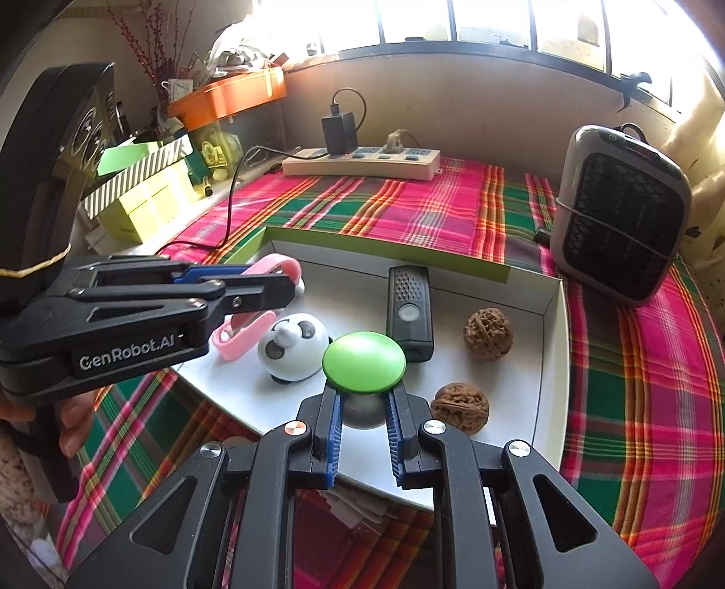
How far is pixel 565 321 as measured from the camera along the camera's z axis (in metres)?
0.12

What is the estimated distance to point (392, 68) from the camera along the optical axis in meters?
0.37

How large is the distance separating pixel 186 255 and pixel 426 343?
11.89 inches

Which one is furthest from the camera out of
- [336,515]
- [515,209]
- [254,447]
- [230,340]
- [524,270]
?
[515,209]

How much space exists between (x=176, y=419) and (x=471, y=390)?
0.19 m

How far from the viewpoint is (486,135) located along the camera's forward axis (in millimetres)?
382

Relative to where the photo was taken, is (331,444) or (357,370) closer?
(331,444)

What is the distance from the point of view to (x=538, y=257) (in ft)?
0.70

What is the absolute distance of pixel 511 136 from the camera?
35.8 centimetres

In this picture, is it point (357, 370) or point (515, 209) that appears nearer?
point (357, 370)

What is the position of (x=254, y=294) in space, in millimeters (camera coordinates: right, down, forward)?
(-48, -4, 120)

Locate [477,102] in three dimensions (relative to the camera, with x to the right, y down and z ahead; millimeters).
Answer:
(197, -341, 350)

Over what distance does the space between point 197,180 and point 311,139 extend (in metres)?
0.28

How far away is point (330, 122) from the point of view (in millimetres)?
356

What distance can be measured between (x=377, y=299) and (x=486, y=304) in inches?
3.10

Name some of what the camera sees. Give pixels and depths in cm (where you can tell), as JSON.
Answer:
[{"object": "grey heater", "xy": [621, 213]}, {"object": "orange bin", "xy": [227, 98], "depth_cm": 36.1}, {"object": "black remote", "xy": [409, 308], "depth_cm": 16.2}, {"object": "panda toy", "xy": [293, 347], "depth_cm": 15.8}, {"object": "green-capped mushroom toy", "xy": [364, 361], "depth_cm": 10.7}]

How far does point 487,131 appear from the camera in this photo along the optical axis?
0.38m

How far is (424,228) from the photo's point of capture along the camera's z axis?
0.847ft
